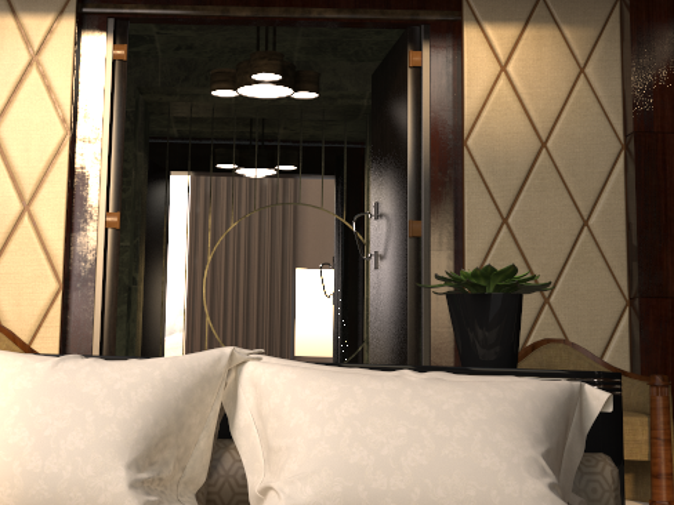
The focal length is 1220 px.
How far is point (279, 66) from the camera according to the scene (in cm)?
530

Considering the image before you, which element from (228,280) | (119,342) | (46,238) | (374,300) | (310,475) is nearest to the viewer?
(310,475)

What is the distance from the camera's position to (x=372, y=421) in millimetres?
1621

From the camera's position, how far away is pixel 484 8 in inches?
187

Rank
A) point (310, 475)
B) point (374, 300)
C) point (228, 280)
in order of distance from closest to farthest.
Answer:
1. point (310, 475)
2. point (374, 300)
3. point (228, 280)

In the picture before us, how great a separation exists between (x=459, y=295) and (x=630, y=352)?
2.37m

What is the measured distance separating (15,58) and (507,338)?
2.81m

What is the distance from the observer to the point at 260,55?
528 centimetres

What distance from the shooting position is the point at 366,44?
19.8 ft

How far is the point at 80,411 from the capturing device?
5.22 feet

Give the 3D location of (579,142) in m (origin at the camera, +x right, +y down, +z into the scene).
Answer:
(0.90, -0.42, 4.73)

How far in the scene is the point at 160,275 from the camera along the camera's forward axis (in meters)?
6.45

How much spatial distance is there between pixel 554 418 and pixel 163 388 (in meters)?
0.53

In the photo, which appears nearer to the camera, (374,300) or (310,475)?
(310,475)

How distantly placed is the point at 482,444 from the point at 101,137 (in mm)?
3374

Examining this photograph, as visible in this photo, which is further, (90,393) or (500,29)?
(500,29)

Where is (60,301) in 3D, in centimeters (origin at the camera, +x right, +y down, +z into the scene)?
(-103, 19, 450)

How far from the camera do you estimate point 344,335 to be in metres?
6.50

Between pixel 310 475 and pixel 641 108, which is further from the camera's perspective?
pixel 641 108

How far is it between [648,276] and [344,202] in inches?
90.1

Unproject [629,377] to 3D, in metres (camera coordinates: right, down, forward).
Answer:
(1.00, 0.43, 4.43)

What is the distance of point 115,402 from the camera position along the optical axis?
5.28 ft

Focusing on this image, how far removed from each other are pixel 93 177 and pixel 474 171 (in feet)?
4.78
